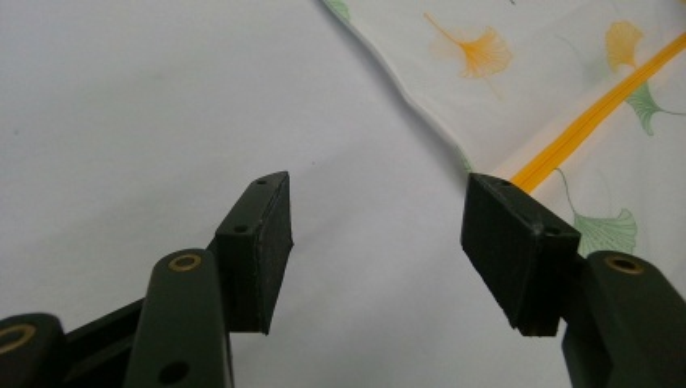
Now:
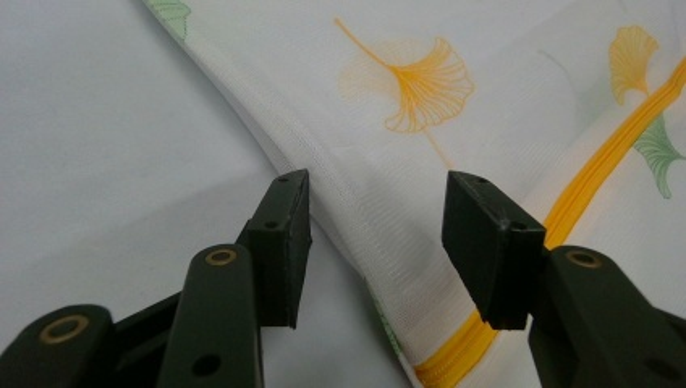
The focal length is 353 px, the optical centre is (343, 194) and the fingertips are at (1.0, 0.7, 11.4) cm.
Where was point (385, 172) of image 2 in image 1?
[459, 101]
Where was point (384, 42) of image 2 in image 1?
[455, 28]
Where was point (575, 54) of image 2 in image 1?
[582, 39]
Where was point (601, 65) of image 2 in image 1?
[599, 46]
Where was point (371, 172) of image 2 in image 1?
[453, 101]
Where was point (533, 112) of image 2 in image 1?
[553, 74]
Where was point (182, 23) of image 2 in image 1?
[345, 12]
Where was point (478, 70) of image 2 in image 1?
[515, 46]
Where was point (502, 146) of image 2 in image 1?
[533, 94]
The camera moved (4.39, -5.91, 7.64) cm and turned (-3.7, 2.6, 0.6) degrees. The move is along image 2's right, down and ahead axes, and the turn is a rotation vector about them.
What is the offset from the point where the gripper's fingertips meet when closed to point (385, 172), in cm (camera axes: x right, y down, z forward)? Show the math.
Match in image 1: (459, 101)
Lens distortion: small
Without the rotation = (459, 101) rotated by (3.7, -2.6, -0.6) degrees = (442, 76)
Shift in y = 76 - 172 = -96 px
Pixels from centre = 76 - 194 = -118 px
Depth = (focal length * move down - pixels from centre * move ahead) / shift = (353 * (-5.91) - (-118) * 7.64) / (-96) = (-2086.23 - (-901.52)) / (-96) = -1184.71 / (-96) = 12.3 cm
Right of the camera = (x - centre x) * depth / focal length = (385 - 343) * 12.3 / 353 = 1.5 cm
Down from the camera = (y - centre y) * depth / focal length = (172 - 194) * 12.3 / 353 = -0.8 cm
Offset = (right, down, depth) - fingertips = (1.5, -0.8, 12.3) - (1.0, 0.7, 11.4) = (0.5, -1.5, 0.9) cm
Between the fingers? maybe
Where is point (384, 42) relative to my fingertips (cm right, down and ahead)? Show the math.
Match in image 1: (455, 28)
Lens distortion: small
Without the rotation = (455, 28) rotated by (3.7, -2.6, -0.6) degrees = (439, 1)
Shift in x = 439 - 384 = 55 px
Pixels from centre = 439 - 343 = 96 px
Depth = (focal length * move right - pixels from centre * move ahead) / shift = (353 * 4.39 - 96 * 7.64) / 55 = (1549.67 - 733.44) / 55 = 816.23 / 55 = 14.8 cm
Right of the camera = (x - centre x) * depth / focal length = (384 - 343) * 14.8 / 353 = 1.7 cm
Down from the camera = (y - centre y) * depth / focal length = (42 - 194) * 14.8 / 353 = -6.4 cm
Offset = (right, down, depth) - fingertips = (1.7, -6.4, 14.8) - (1.0, 0.7, 11.4) = (0.7, -7.1, 3.4) cm
Between the fingers? no
